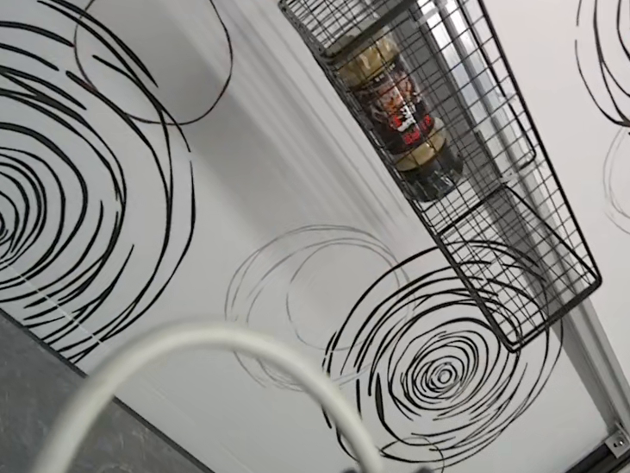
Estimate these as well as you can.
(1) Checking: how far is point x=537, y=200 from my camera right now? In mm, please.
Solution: That's 577 mm.
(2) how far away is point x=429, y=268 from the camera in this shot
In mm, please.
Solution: The depth is 638 mm.
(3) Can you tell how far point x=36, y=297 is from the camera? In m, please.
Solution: Depth: 0.538 m.
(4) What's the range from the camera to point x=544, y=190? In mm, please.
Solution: The camera is 577 mm from point x=544, y=190.
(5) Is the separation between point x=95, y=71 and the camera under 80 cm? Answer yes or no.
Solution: Yes
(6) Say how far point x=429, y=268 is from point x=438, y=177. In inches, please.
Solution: It comes to 12.2 in.
